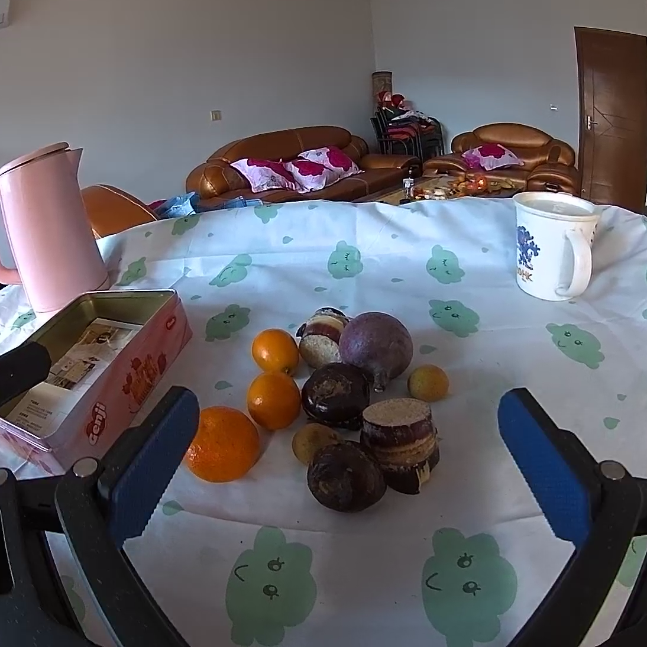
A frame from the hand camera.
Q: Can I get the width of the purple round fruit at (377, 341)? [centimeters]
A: It measures about 5.2 cm.
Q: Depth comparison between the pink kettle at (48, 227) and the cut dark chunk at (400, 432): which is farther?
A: The pink kettle, I'd say.
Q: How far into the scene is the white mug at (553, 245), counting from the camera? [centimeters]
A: It's 30.7 cm away.
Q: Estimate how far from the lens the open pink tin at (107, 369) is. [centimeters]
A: I'd estimate 21.3 cm.
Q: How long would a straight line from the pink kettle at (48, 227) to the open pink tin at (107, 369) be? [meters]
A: About 0.297 m apart.
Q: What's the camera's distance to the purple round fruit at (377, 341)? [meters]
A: 0.238 m.
